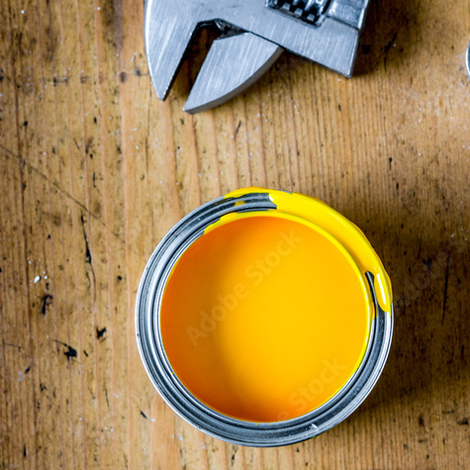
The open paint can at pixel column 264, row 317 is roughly 7.5 cm across.
